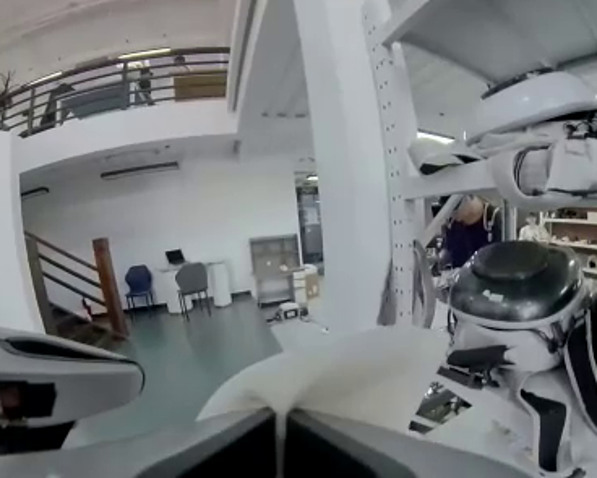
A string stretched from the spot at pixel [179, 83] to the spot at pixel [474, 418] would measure 401 centimeters.
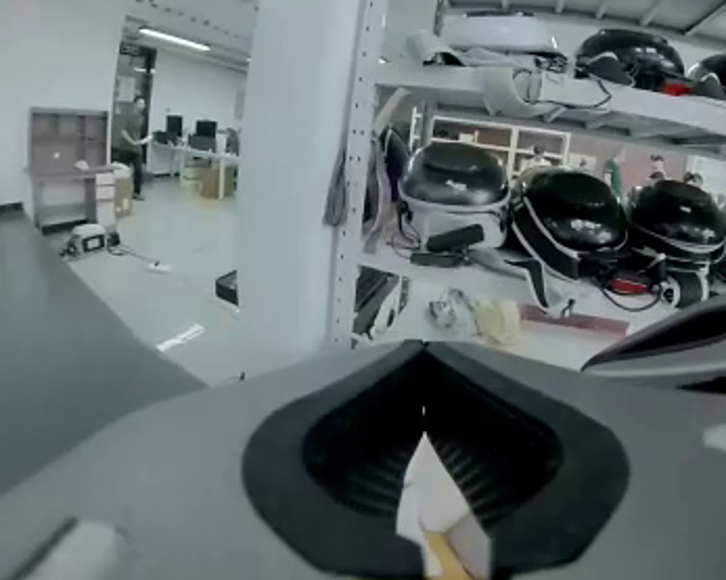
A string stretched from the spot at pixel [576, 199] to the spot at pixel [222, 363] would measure 181 centimeters.
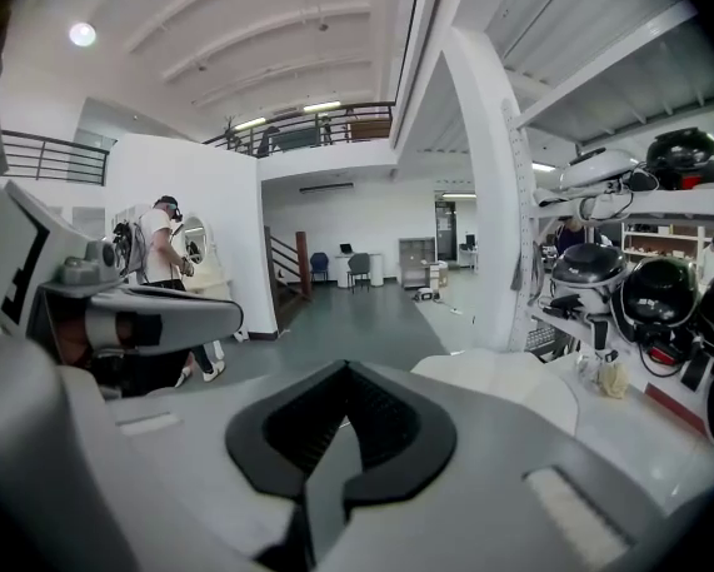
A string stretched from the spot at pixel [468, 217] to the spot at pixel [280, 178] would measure 480 centimeters.
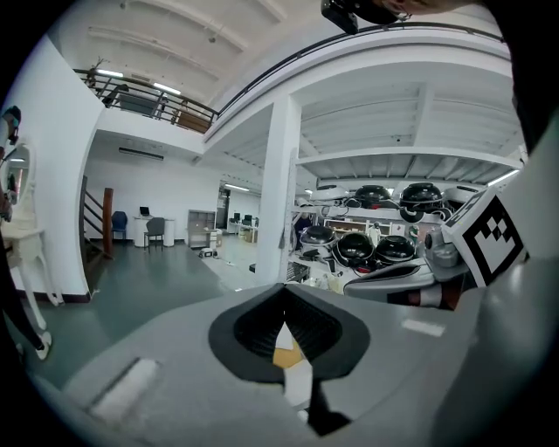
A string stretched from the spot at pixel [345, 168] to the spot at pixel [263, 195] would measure 79 centimeters.
